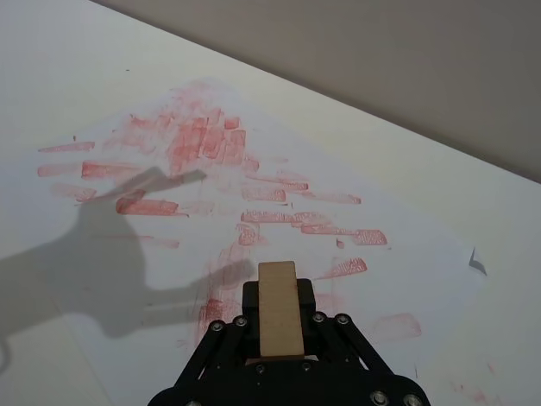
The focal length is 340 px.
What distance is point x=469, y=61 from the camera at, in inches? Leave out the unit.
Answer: 9.7
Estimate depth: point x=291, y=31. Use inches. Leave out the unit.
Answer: 12.8
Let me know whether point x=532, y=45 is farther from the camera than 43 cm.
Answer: no
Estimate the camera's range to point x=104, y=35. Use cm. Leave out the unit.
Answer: 37.2
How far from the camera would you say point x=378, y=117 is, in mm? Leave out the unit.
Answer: 321
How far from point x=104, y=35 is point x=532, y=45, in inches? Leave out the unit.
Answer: 15.5
